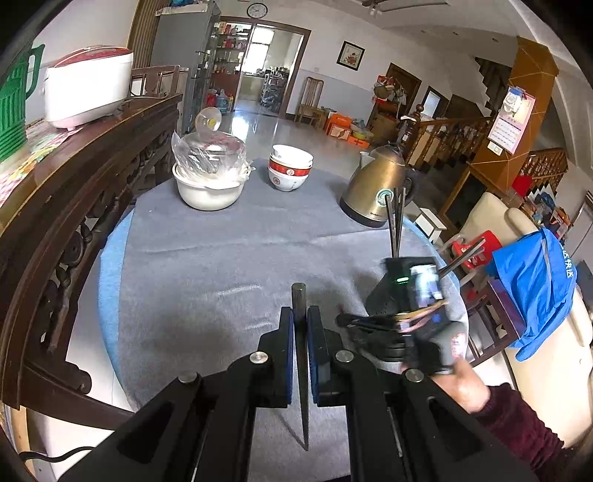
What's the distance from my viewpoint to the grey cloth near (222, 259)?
about 400 millimetres
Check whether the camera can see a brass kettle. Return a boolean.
true
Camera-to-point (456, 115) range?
about 3732 millimetres
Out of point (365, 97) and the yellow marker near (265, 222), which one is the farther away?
not in the image
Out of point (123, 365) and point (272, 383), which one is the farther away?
point (123, 365)
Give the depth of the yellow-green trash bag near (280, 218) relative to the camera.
yellow-green trash bag not found
